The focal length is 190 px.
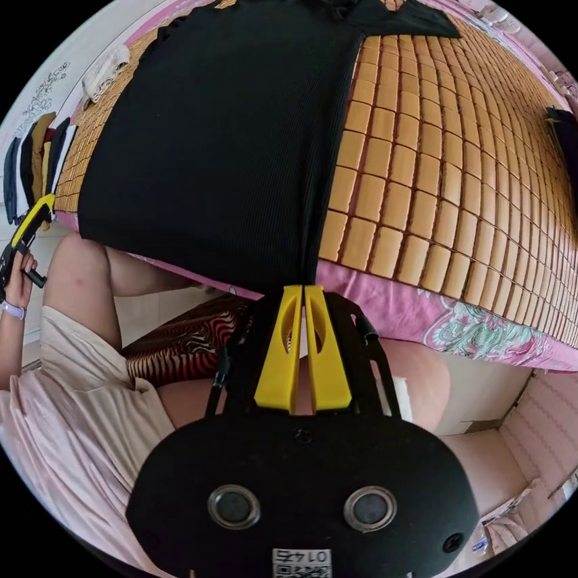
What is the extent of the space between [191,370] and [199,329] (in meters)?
0.078

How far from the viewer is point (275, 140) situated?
0.404ft

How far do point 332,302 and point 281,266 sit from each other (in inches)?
2.08

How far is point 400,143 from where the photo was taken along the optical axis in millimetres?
107

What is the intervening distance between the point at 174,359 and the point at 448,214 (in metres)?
0.332

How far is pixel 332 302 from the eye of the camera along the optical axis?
100 millimetres

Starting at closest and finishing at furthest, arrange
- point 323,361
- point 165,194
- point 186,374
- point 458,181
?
1. point 323,361
2. point 458,181
3. point 165,194
4. point 186,374

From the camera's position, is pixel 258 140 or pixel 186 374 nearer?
pixel 258 140

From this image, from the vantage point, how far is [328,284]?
0.139 meters

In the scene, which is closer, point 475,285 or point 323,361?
point 323,361

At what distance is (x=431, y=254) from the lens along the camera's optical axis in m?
0.116

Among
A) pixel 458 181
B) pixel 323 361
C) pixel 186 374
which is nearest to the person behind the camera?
pixel 323 361

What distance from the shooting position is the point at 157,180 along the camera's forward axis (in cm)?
14.9

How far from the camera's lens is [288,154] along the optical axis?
123 mm

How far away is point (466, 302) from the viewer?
0.373 feet

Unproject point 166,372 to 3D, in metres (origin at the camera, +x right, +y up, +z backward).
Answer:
(-0.163, -0.108, -0.210)

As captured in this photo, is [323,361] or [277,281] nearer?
[323,361]

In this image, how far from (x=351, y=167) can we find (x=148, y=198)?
7.73 inches

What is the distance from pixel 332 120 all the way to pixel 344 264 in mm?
115

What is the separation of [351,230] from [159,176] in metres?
0.192

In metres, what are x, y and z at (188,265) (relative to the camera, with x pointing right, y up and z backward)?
(-0.093, 0.021, -0.163)

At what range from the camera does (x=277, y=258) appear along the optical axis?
0.447ft

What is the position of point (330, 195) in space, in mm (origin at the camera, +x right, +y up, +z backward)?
(29, 67, -125)
